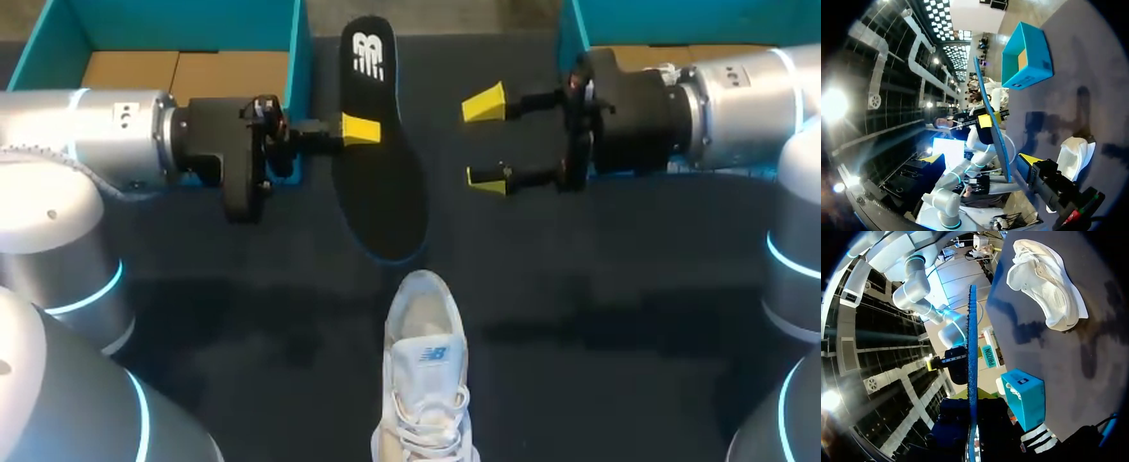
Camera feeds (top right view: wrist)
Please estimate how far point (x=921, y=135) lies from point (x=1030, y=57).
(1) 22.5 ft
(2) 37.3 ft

(1)

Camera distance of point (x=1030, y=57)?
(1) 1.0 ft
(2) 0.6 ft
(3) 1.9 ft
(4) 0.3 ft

(1)

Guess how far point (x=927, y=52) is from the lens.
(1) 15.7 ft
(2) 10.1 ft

(1)

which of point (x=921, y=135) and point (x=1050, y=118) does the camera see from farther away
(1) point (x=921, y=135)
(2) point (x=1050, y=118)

(1)

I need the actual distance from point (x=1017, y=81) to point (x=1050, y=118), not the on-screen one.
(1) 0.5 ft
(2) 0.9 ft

(2)

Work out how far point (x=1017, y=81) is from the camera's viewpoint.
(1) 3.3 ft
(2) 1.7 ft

(2)

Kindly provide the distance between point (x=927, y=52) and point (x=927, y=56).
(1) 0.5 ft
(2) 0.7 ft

(2)

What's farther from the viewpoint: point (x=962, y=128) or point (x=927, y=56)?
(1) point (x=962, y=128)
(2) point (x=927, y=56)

(2)

